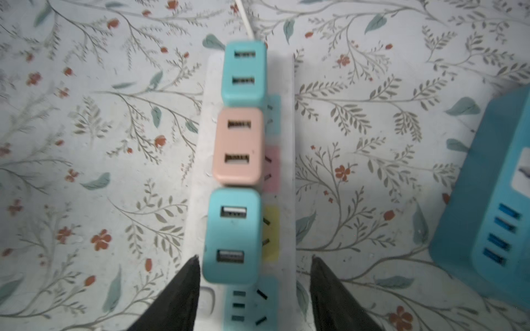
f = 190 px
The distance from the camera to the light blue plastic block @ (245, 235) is 8.5 cm.
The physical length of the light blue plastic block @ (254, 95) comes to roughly 4.0 cm.
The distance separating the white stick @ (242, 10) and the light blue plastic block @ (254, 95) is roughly 15.0 cm.
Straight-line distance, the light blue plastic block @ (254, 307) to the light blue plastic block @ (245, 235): 6.2 cm.
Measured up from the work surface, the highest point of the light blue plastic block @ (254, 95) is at 7.7 cm.
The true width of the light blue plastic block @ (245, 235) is 2.5 cm.
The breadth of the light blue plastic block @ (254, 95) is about 2.5 cm.
